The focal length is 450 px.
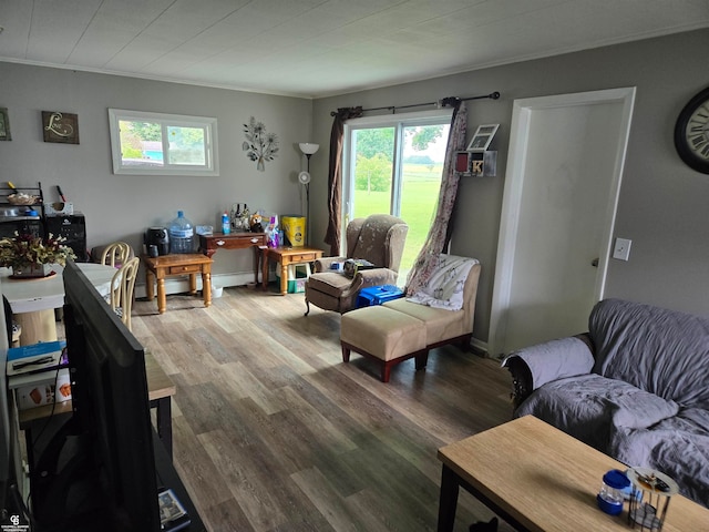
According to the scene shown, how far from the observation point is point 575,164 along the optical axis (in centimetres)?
322

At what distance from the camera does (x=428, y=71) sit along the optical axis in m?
3.95

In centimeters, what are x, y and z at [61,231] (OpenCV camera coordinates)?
(-271, -32, 418)

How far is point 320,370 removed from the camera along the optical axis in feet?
11.6

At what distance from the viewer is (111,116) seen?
4594 millimetres

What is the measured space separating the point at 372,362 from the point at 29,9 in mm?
3227

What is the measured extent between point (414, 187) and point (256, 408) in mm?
2707

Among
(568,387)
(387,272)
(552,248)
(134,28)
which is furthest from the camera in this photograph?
(387,272)

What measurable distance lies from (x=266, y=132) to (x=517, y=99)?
321 centimetres

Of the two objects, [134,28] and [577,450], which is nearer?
[577,450]

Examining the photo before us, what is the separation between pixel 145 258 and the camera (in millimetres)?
4840

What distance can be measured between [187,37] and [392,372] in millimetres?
2831

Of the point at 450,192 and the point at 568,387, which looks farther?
the point at 450,192

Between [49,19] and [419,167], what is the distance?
312 centimetres

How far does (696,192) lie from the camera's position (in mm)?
2568

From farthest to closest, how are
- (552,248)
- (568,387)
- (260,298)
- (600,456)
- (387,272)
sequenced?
(260,298) → (387,272) → (552,248) → (568,387) → (600,456)

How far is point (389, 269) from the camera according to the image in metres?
4.43

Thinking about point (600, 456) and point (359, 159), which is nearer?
point (600, 456)

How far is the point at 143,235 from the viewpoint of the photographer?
498 cm

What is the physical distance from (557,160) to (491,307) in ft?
4.20

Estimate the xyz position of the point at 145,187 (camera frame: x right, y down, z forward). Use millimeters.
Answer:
(-2273, -850, 4914)

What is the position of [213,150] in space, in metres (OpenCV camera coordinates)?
(-1.65, -1.35, 5.27)

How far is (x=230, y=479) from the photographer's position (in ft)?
7.46
